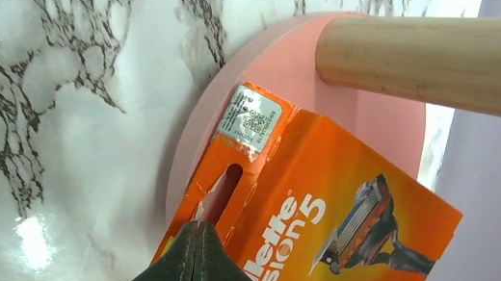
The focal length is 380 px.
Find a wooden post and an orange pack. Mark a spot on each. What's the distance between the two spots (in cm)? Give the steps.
Wooden post: pixel (457, 63), depth ~ 11.8 cm
Orange pack: pixel (322, 218), depth ~ 16.5 cm
Offset in the image plane ~ 6.2 cm
Depth offset = 16.5 - 11.8 = 4.7 cm
Distance = sqrt(offset in the image plane**2 + depth offset**2) = sqrt(6.2**2 + 4.7**2) = 7.8 cm
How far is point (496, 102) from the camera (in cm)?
11.4
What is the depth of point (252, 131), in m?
0.147
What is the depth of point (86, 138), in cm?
15.3
